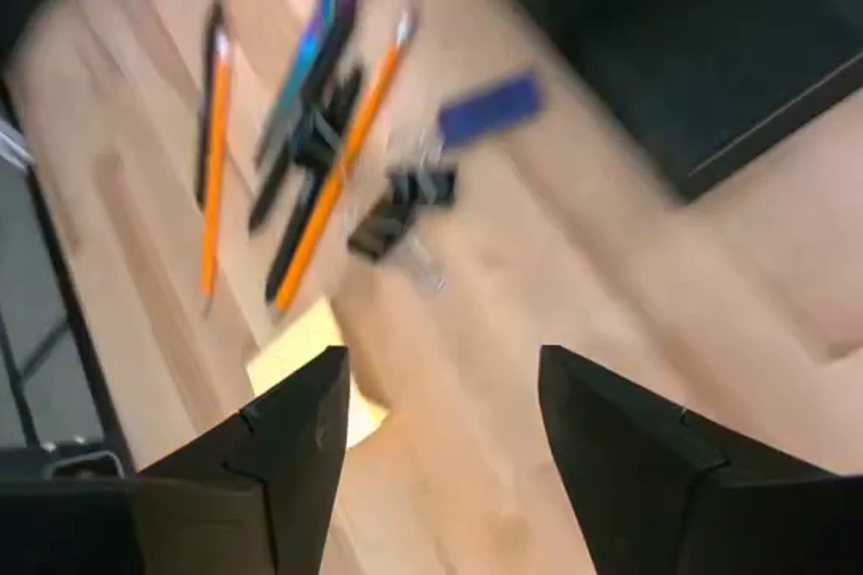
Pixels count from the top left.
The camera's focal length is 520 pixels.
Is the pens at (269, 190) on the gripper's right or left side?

Left

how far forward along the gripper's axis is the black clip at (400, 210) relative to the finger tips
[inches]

About 6 inches

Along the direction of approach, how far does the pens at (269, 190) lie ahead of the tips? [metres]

About 0.21 metres

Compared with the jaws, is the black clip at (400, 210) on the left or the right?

Left

